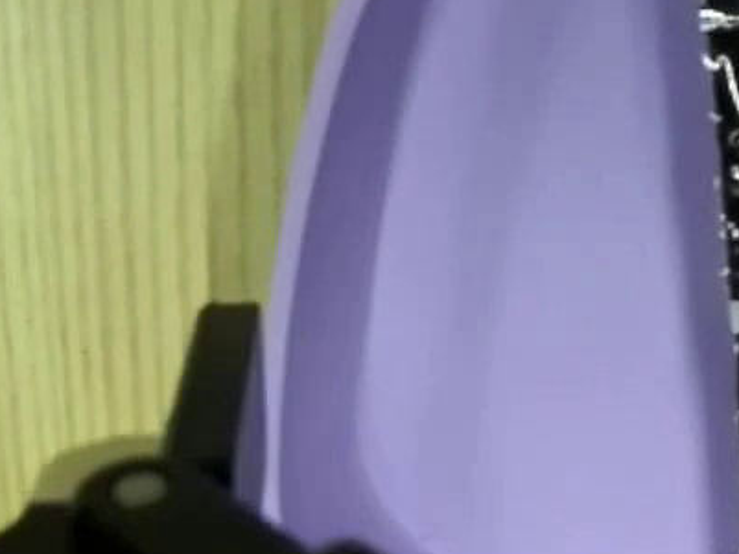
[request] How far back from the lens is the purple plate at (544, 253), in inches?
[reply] The depth is 9.3 inches.
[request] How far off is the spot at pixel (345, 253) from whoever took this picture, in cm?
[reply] I'd say 22.6 centimetres.
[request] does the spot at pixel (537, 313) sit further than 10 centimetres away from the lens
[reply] Yes
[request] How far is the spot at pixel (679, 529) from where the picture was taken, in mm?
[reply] I'd say 262 millimetres.
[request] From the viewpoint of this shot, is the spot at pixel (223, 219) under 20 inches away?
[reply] Yes
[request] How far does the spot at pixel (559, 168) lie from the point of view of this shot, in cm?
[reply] That's 23.0 centimetres.
